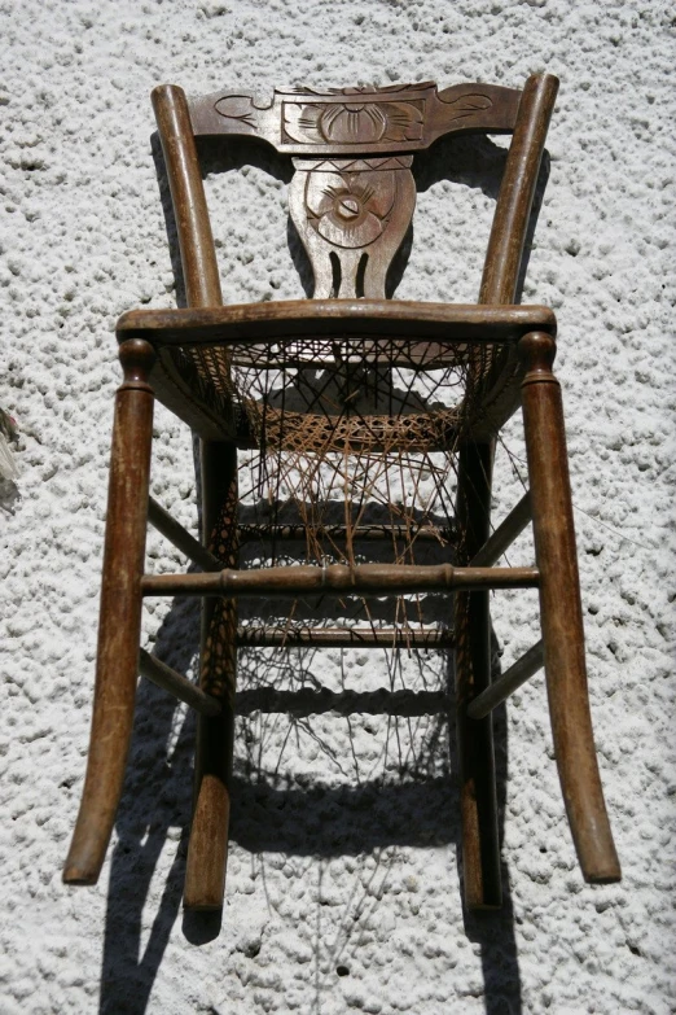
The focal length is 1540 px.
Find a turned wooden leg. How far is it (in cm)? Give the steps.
Location: (562, 612)
Edges: (535, 332), (593, 880)
Apparent size = √((593 - 535)² + (880 - 332)²) = 551 px
True size ≈ 45.3 cm
Depth = focal length · true size / apparent size = 1540 · 45.3 / 551 = 126.6 cm
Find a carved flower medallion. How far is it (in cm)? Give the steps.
Location: (350, 205)
Edges: (307, 209), (393, 201)
Apparent size = √((393 - 307)² + (209 - 201)²) = 86 px
True size ≈ 9.3 cm
Depth = focal length · true size / apparent size = 1540 · 9.3 / 86 = 166.5 cm
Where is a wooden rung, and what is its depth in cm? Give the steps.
Location: (343, 580)
Edges: (141, 583), (538, 576)
Apparent size = √((538 - 141)² + (583 - 576)²) = 397 px
True size ≈ 33.3 cm
Depth = focal length · true size / apparent size = 1540 · 33.3 / 397 = 129.2 cm
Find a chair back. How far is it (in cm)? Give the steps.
Location: (355, 171)
Edges: (169, 179), (538, 163)
Apparent size = √((538 - 169)² + (179 - 163)²) = 369 px
True size ≈ 40.3 cm
Depth = focal length · true size / apparent size = 1540 · 40.3 / 369 = 168.2 cm
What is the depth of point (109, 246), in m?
1.767
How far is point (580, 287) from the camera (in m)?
1.735
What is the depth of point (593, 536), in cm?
164.9
